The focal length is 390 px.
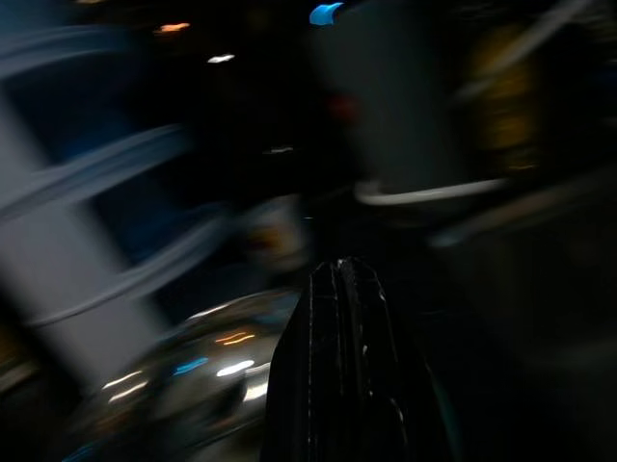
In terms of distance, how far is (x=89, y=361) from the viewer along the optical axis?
389mm

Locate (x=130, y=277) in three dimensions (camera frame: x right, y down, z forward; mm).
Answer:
(-166, 49, 353)

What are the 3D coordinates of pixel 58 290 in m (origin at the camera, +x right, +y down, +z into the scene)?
(-0.235, 0.061, 0.356)

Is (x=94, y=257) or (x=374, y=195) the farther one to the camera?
(x=374, y=195)

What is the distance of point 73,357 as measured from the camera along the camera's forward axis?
0.396 meters

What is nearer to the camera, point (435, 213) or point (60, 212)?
point (60, 212)

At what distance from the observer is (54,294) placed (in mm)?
358

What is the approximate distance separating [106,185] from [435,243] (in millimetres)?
339

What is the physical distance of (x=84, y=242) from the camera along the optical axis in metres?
0.341

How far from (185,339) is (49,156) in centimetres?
19.9

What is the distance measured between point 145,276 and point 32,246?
100 mm

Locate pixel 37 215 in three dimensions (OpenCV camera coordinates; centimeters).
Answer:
(-23.7, -0.8, 33.1)

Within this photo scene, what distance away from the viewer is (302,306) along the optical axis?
0.085 m

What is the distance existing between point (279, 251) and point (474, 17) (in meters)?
0.345

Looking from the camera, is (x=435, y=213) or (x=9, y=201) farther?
(x=435, y=213)

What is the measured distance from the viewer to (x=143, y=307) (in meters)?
0.359

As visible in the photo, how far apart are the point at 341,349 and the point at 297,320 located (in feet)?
0.051

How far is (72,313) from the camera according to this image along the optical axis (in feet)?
1.192

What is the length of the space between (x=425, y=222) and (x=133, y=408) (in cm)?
33.2

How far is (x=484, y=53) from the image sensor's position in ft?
1.438

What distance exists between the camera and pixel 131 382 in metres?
0.250
